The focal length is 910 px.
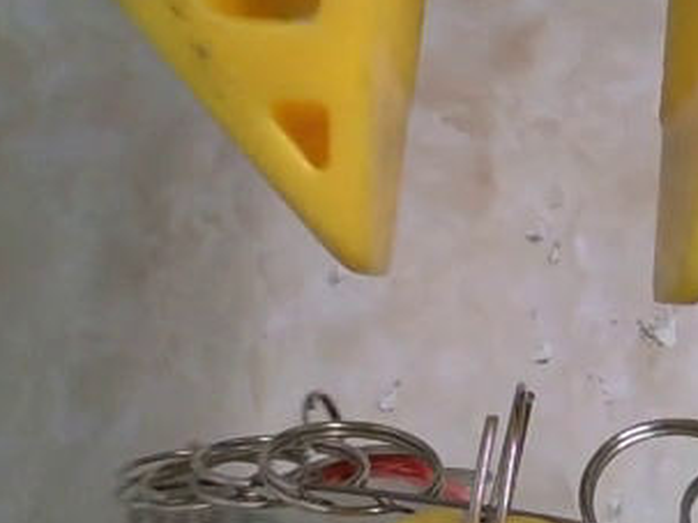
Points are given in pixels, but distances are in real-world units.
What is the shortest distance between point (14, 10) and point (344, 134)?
0.366 m

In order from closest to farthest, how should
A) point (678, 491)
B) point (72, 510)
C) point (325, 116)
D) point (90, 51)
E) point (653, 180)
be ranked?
1. point (325, 116)
2. point (678, 491)
3. point (72, 510)
4. point (653, 180)
5. point (90, 51)

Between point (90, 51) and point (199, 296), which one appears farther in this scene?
point (90, 51)

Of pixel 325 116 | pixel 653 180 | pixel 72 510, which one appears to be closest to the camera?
pixel 325 116

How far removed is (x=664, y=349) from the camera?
30.2 cm

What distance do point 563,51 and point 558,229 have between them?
0.269 ft

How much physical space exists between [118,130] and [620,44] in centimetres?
20.4

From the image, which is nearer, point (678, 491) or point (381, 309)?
point (678, 491)

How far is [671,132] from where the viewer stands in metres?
0.089

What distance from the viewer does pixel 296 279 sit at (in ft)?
1.084

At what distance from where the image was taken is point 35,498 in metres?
0.308

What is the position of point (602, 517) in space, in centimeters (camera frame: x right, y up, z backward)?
(8.0, -8.1, -28.1)

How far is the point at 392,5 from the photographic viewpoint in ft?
0.279

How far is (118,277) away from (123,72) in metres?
0.093

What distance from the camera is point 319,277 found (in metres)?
0.330

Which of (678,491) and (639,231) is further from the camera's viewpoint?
(639,231)

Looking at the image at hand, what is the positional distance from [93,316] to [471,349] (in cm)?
13.4

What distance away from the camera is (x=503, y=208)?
333 mm

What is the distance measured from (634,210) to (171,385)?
176 mm

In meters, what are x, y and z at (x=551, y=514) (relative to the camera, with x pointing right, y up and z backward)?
(0.064, -0.080, -0.283)

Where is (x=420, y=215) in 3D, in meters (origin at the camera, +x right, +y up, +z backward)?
(0.027, 0.017, -0.336)

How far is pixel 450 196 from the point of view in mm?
338

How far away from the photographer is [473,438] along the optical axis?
297 mm
